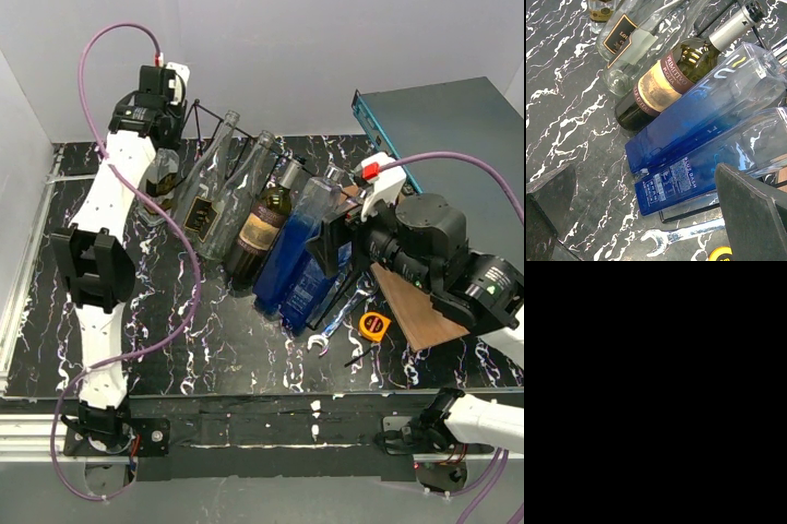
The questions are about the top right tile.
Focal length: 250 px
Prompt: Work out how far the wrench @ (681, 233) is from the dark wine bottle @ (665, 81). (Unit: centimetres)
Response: 26.1 cm

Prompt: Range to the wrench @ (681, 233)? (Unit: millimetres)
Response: 434 mm

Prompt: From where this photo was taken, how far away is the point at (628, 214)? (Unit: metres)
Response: 0.455 m

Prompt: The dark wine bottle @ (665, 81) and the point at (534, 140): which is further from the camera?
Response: the point at (534, 140)

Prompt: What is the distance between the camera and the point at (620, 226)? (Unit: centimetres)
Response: 44.8 cm

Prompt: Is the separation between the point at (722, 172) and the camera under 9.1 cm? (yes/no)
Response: no

